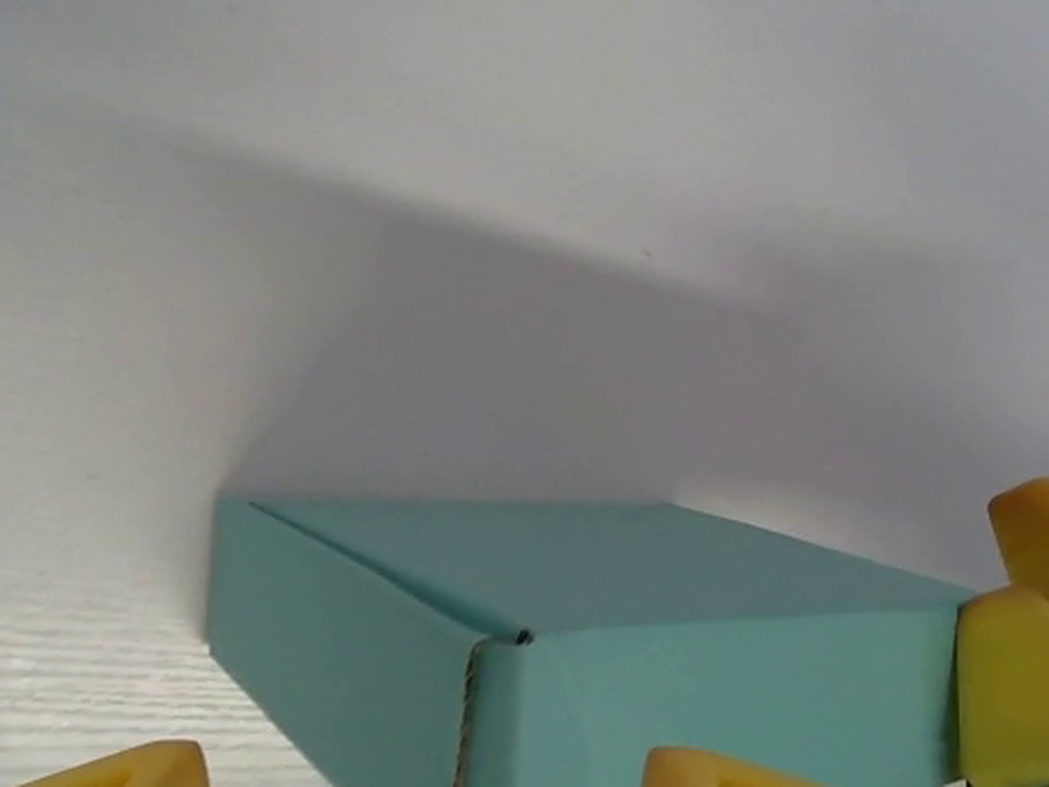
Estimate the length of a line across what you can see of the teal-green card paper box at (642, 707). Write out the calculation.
True size ≈ 14.3 cm
Opposite edges: (259, 703), (952, 712)
Size in the image = √((952 - 259)² + (712 - 703)²) = 693 px
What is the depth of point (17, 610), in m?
0.191
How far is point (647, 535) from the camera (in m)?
0.226
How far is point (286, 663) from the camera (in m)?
0.176
